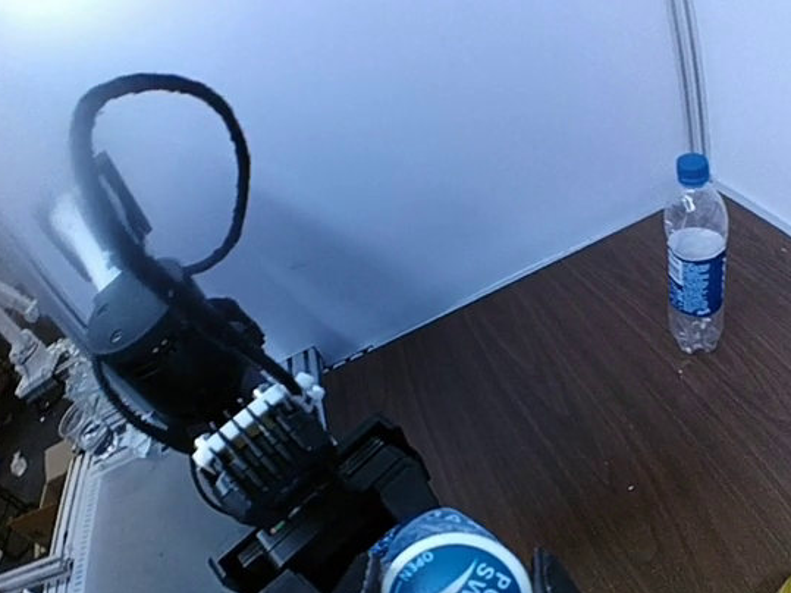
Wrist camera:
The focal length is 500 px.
> If the camera were rotated 180 degrees about its viewing axis, would the blue cap @ 691,163 appear to the right of the gripper?
no
> In the camera's view, which direction should the gripper travel to get farther from the blue cap @ 691,163, left or right?
left
